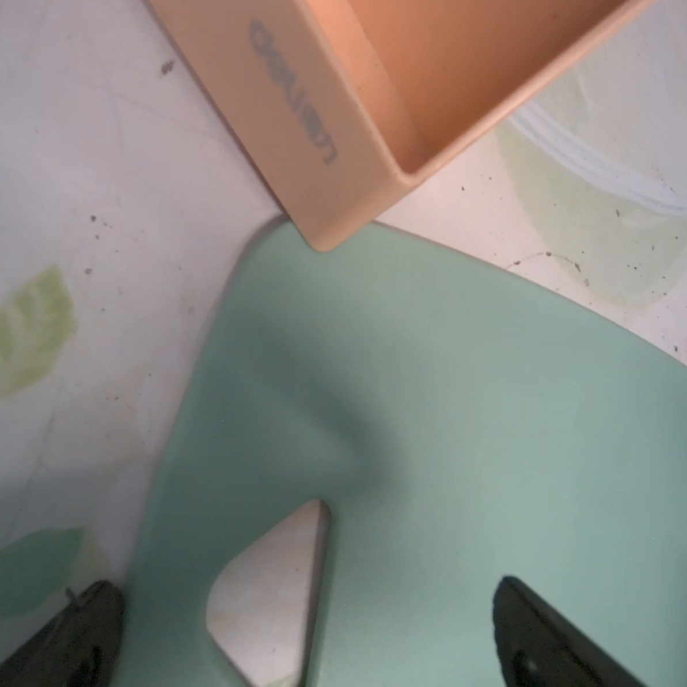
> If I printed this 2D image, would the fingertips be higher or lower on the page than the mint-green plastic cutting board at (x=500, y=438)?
lower
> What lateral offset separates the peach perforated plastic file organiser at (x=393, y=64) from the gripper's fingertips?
right 2.7 cm
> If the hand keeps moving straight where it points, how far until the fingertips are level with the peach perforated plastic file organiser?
approximately 8.9 cm
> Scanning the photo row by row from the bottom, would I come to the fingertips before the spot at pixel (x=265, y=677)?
no
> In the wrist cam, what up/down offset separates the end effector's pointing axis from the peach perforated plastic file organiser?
up 11.0 cm
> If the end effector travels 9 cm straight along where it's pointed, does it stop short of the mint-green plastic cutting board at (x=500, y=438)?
no
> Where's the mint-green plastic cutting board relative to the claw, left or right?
right
